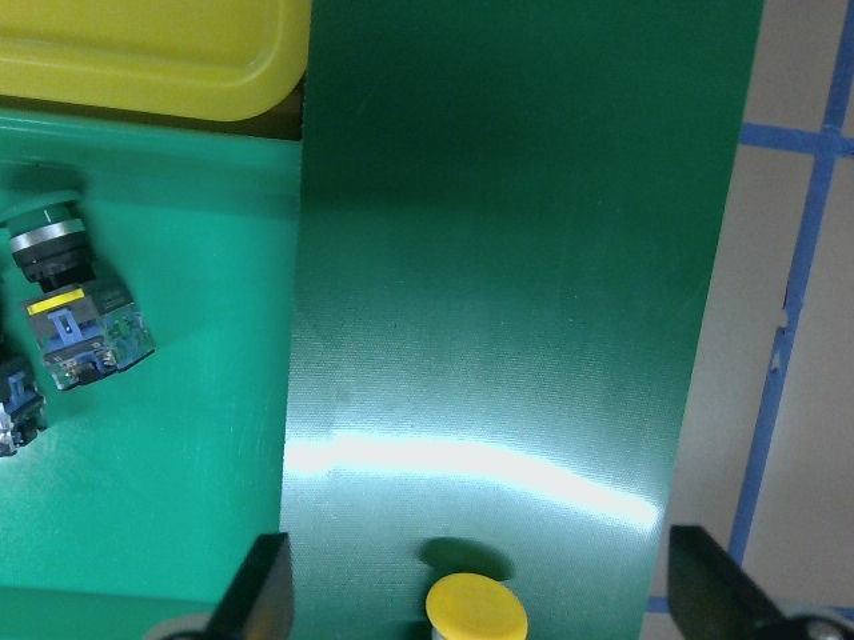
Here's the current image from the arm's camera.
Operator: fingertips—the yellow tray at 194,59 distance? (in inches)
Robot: Close to 9.0 in.
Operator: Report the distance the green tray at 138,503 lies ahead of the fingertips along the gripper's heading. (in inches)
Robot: Roughly 5.5 in.
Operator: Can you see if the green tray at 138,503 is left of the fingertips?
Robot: Yep.
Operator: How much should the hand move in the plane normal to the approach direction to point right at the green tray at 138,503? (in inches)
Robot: To center the green tray at 138,503 on the tool axis, the gripper moves 6.1 in left and 1.9 in down.
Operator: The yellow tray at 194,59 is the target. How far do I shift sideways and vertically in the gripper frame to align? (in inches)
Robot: The gripper should go 4.4 in left and 6.2 in up.
